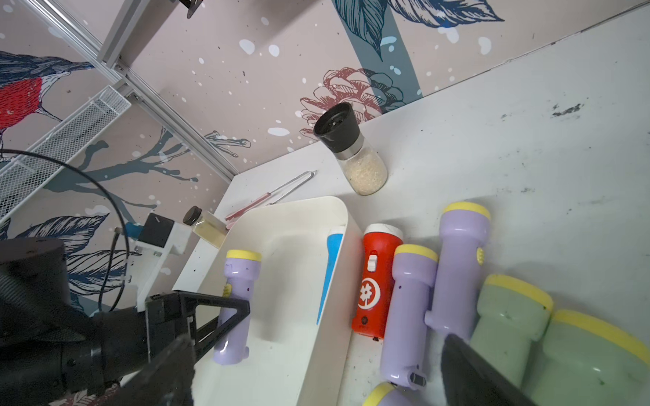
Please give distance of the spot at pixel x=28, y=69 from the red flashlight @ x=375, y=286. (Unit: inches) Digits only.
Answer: 31.6
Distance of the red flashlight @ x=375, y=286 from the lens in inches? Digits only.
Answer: 10.7
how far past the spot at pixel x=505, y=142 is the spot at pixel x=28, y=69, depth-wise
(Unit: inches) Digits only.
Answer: 7.2
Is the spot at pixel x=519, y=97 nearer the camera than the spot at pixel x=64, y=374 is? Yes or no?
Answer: No
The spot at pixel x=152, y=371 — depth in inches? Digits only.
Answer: 2.8
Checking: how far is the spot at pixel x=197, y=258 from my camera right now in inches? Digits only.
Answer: 24.5
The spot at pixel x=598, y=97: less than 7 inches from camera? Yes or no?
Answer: No
